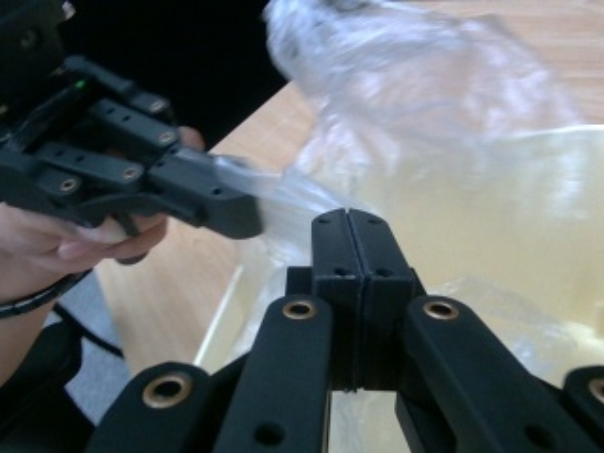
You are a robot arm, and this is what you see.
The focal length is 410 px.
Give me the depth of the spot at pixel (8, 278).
About 25 cm from the camera.
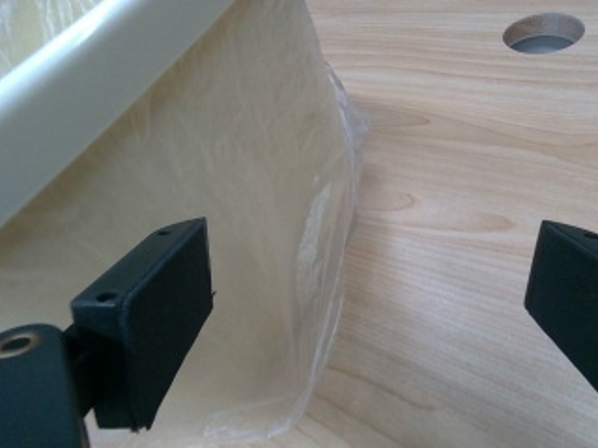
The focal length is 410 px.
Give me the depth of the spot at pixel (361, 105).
About 28 cm from the camera.
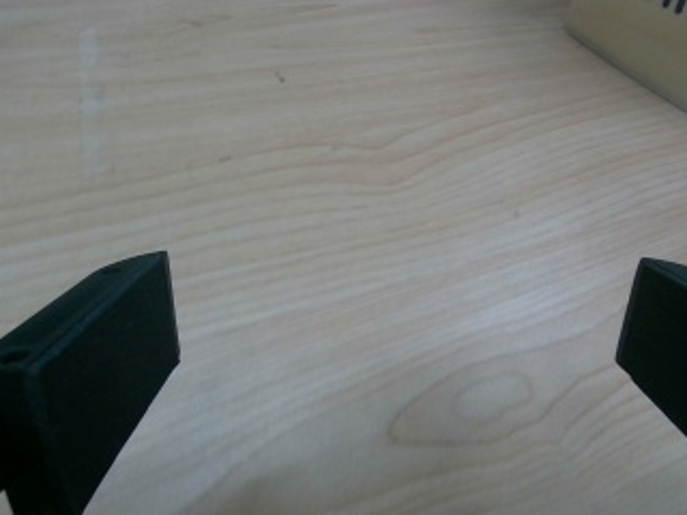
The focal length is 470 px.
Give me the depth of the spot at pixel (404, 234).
About 17 cm from the camera.
